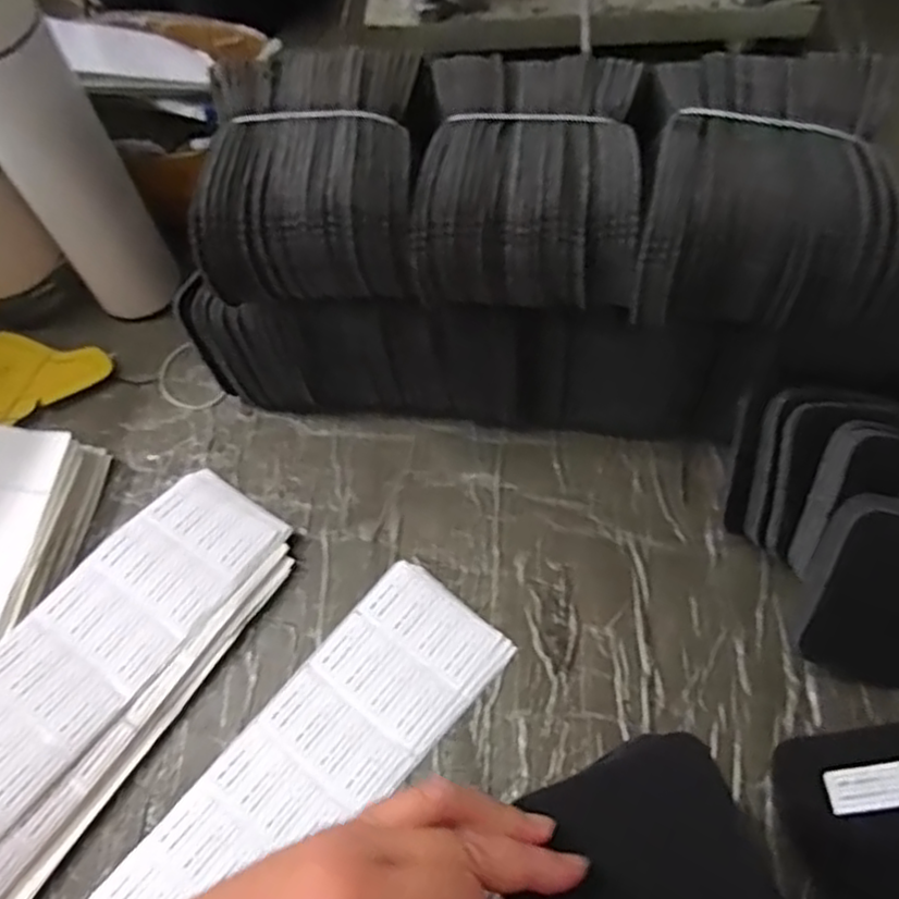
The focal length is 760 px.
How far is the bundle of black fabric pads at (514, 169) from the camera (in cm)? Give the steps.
Opposite edges: (527, 59), (527, 309)
Real span ≈ 13.6 cm
Span in pixels = 309 − 59 = 250 px
Depth = focal length × real span / span in pixels = 760 × 13.6 / 250 = 41.3 cm
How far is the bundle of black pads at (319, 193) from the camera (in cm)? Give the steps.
Opposite edges: (304, 50), (304, 303)
Real span ≈ 14.1 cm
Span in pixels = 303 − 50 = 253 px
Depth = focal length × real span / span in pixels = 760 × 14.1 / 253 = 42.4 cm
